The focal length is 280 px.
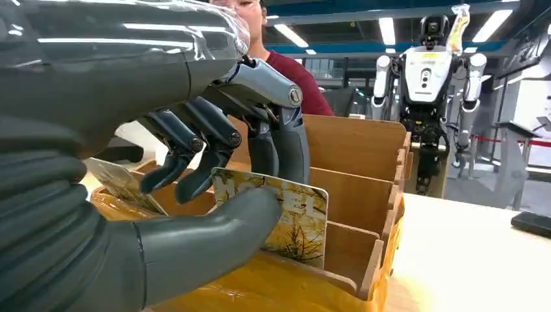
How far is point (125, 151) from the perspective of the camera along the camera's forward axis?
649 millimetres

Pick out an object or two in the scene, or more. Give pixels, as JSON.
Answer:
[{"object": "card", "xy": [295, 224]}]

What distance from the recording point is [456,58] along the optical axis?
1830mm
